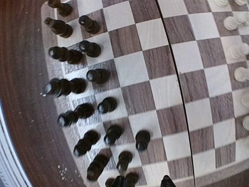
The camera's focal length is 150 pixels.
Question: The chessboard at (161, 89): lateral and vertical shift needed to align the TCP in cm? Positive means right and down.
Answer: [+1.9, -4.1]

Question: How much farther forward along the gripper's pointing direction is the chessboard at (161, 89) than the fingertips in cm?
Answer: 7.6

